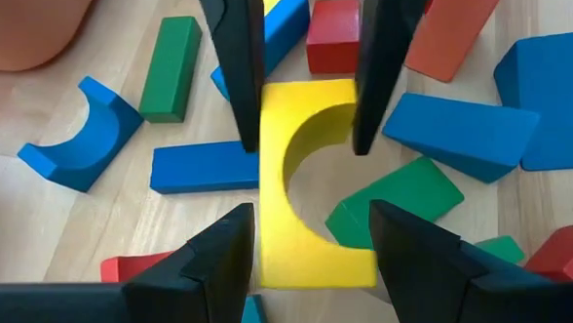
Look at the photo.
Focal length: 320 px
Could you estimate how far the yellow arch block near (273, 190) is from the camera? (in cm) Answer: 8.4 centimetres
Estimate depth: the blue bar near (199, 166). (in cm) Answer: 17.1 centimetres
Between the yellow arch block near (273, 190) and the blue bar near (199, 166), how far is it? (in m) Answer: 0.098 metres
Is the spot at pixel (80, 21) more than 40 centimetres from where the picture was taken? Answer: No
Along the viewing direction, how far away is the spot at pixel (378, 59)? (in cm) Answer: 8.5 centimetres
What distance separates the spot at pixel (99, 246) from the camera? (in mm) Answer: 176 millimetres
